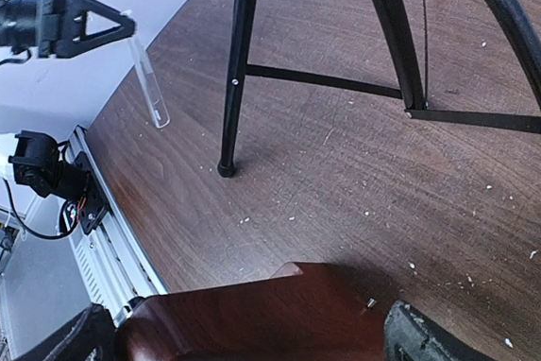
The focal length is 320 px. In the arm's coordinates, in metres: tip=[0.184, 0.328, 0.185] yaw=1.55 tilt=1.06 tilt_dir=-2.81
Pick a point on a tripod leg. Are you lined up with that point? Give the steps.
Tripod leg: at (240, 12)
Going straight down, the gripper lands at: (365, 318)
Offset right in the picture ≈ -0.001 m
Offset up in the picture ≈ 0.160 m
Picture right, in the arm's axes = (cos(yaw), sin(yaw)) = (cos(1.55), sin(1.55)) = (0.021, 1.000)
Picture up, in the arm's axes = (-sin(yaw), cos(yaw)) = (-1.000, 0.021)
Move = offset right × picture right + offset up × picture up = -0.001 × (0.021, 1.000) + 0.160 × (-1.000, 0.021) = (-0.160, 0.002) m
Goal = tip + move = (0.184, 0.328) + (-0.160, 0.002) = (0.024, 0.330) m
Distance to move = √((-0.160)² + 0.002²) = 0.160 m
Lined up (within 0.02 m)? 0.160 ≥ 0.02, so no
